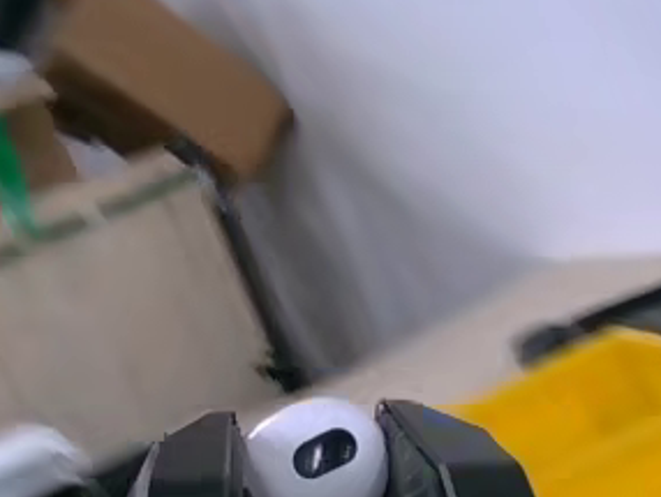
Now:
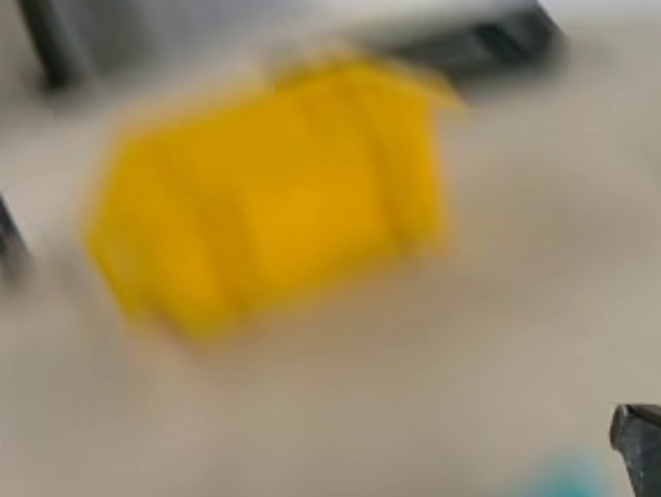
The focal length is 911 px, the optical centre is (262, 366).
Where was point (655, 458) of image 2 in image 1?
on the gripper
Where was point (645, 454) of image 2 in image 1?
on the gripper
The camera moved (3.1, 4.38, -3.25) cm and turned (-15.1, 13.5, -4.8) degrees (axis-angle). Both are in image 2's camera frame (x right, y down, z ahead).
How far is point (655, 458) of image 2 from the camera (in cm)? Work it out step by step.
In image 1: it moves with the camera, so can't triangulate
Depth: about 9.6 cm
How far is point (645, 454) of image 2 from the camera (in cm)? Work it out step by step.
In image 1: it moves with the camera, so can't triangulate
Depth: about 9.9 cm
